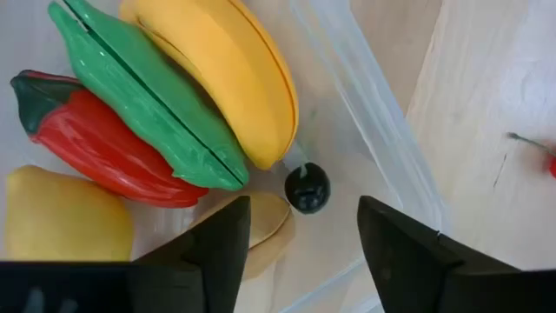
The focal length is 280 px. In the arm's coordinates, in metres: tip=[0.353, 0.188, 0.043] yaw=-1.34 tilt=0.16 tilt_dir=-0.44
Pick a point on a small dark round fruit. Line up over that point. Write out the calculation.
Small dark round fruit: at (307, 188)
Spot straight below the gripper: (296, 188)
Error right in the image ≈ 0.005 m
Error up in the image ≈ 0.000 m
Image right, in the arm's axes = (cos(yaw), sin(yaw)) = (cos(-1.34), sin(-1.34)) = (0.229, -0.973)
Image up, in the arm's axes = (-sin(yaw), cos(yaw)) = (0.973, 0.229)
Move = error right × image right + error up × image up = 0.005 × (0.229, -0.973) + 0.000 × (0.973, 0.229) = (0.001, -0.005) m
New position = tip + move = (0.353, 0.188) + (0.001, -0.005) = (0.354, 0.183) m
Distance to move = √(0.001² + (-0.005)²) = 0.005 m
Lined up to begin with (within 0.02 m)? 0.005 < 0.02, so yes
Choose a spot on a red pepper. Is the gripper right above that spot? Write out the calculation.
Red pepper: at (70, 122)
Spot straight below the gripper: (296, 188)
Error right in the image ≈ -0.089 m
Error up in the image ≈ 0.033 m
Image right, in the arm's axes = (cos(yaw), sin(yaw)) = (cos(-1.34), sin(-1.34)) = (0.229, -0.973)
Image up, in the arm's axes = (-sin(yaw), cos(yaw)) = (0.973, 0.229)
Move = error right × image right + error up × image up = -0.089 × (0.229, -0.973) + 0.033 × (0.973, 0.229) = (0.012, 0.094) m
New position = tip + move = (0.353, 0.188) + (0.012, 0.094) = (0.365, 0.282) m
Distance to move = √(0.012² + 0.094²) = 0.095 m
Lined up (within 0.02 m)? 0.095 ≥ 0.02, so no
